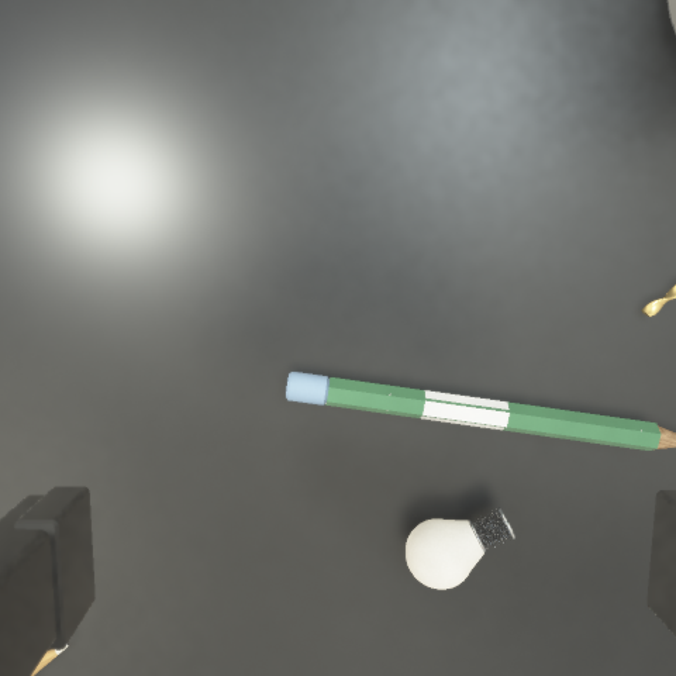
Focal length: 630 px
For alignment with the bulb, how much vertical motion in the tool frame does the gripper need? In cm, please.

down by 4.4 cm

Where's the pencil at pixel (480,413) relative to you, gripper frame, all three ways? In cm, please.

right by 4.6 cm, then up by 0.0 cm, then forward by 9.6 cm

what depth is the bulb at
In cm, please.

21.3 cm

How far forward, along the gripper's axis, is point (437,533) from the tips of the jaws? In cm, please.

9.0 cm

